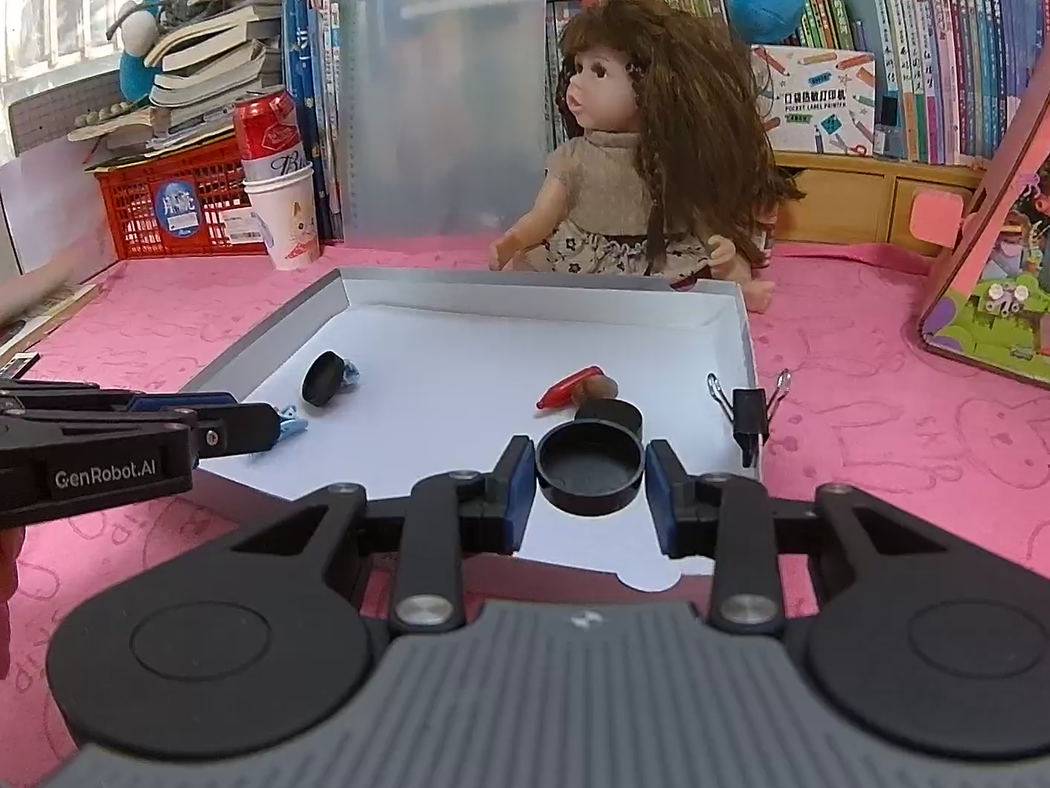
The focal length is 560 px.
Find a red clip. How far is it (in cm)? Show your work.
Position in the image: (559, 395)
Opposite edges: (538, 409), (601, 369)
Size in pixels = √((601 − 538)² + (409 − 369)²) = 75 px
Actual size ≈ 4.2 cm
Depth = focal length × actual size ÷ size in pixels = 560 × 4.2 ÷ 75 = 31.4 cm
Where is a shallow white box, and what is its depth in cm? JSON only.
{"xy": [456, 355], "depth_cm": 34.6}
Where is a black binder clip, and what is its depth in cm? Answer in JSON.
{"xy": [750, 412], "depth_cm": 23.4}
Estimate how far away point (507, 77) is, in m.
0.48
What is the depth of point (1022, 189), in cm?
25.0
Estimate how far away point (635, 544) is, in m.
0.21
